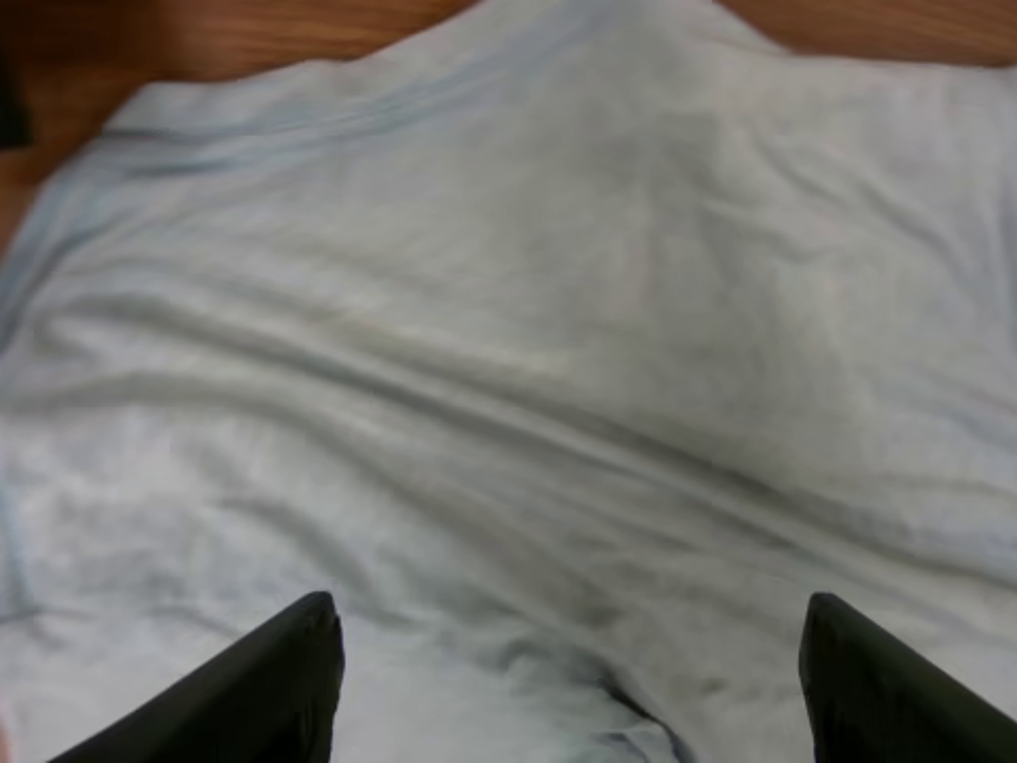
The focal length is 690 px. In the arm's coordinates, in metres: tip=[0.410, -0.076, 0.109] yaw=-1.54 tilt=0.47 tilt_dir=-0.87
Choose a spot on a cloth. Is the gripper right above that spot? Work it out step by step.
Cloth: at (573, 329)
Spot straight below the gripper: (424, 430)
Error right in the picture ~ 0.048 m
Error up in the picture ~ 0.029 m
Picture right, in the arm's axes = (cos(yaw), sin(yaw)) = (cos(-1.54), sin(-1.54)) = (0.031, -1.000)
Picture up, in the arm's axes = (-sin(yaw), cos(yaw)) = (1.000, 0.031)
Move = error right * picture right + error up * picture up = 0.048 * (0.031, -1.000) + 0.029 * (1.000, 0.031) = (0.030, -0.047) m
Goal = tip + move = (0.410, -0.076) + (0.030, -0.047) = (0.440, -0.123) m
Length of the move = sqrt(0.030**2 + (-0.047)**2) = 0.056 m
Lined up (within 0.02 m)? 0.056 >= 0.02, so no
